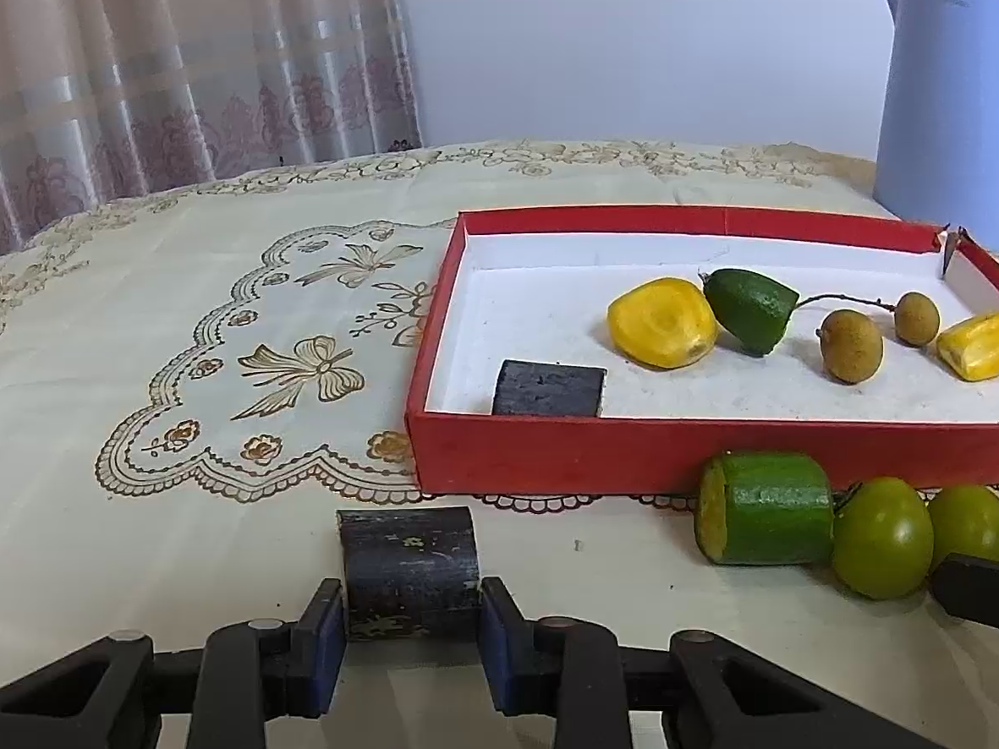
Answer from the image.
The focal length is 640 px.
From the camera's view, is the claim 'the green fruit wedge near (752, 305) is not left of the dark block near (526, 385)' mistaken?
No.

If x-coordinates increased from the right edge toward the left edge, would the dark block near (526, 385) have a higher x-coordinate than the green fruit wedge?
Yes.

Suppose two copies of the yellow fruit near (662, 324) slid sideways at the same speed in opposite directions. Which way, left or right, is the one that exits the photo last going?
Left.

